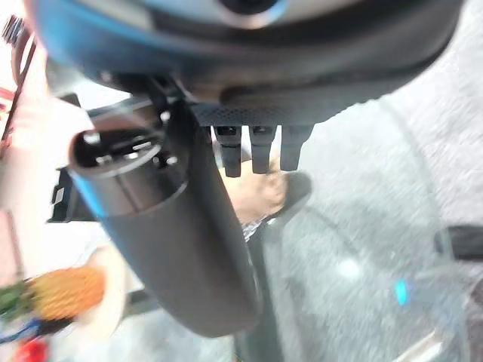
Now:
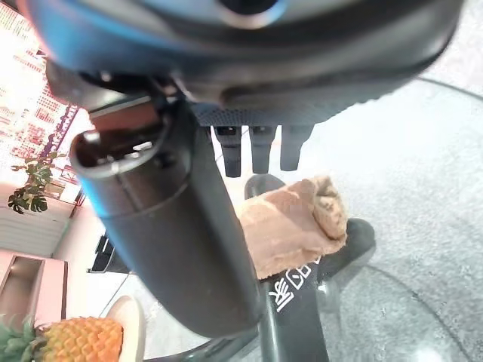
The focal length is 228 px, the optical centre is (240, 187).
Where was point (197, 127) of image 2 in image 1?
on the gripper
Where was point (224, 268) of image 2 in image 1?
on the gripper
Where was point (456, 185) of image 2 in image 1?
[375, 143]
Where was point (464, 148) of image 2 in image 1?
[387, 111]
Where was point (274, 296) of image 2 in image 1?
hidden
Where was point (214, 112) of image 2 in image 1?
on the gripper
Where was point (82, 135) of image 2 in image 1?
on the gripper
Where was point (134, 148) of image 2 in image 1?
on the gripper
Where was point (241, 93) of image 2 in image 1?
on the gripper
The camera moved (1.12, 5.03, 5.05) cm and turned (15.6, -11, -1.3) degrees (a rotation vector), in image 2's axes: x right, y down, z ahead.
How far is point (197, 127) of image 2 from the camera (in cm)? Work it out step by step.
Match in image 1: it moves with the camera, so can't triangulate
Depth by eye ≈ 6.4 cm
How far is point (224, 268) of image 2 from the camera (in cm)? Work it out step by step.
Match in image 1: it moves with the camera, so can't triangulate
Depth by eye ≈ 7.4 cm
